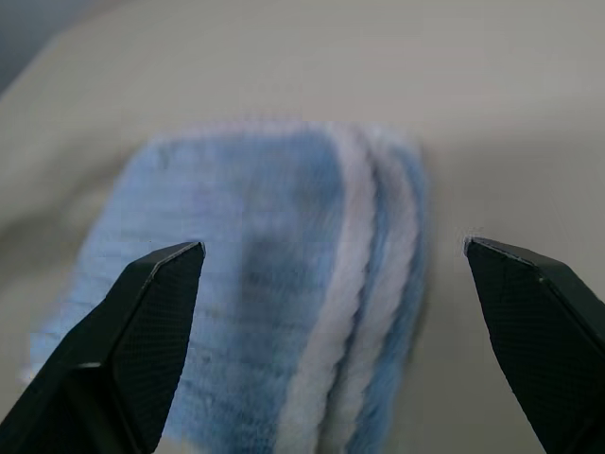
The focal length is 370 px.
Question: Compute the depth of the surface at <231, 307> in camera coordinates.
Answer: 13.4 cm

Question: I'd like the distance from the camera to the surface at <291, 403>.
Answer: 11.2 cm

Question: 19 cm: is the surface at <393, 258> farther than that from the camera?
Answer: no

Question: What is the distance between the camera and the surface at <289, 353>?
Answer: 11.8 cm

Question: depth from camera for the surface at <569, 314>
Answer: 6.3 cm

